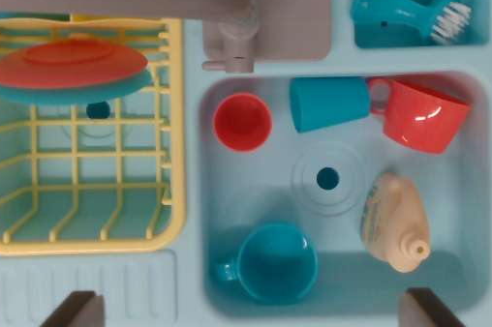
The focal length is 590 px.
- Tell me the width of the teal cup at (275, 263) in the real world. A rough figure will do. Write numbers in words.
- Two inches
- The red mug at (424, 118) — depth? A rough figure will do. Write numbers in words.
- Sixteen inches
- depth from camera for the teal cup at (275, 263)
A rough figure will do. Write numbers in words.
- Eighteen inches
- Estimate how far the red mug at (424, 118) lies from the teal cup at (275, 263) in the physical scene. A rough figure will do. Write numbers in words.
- Six inches
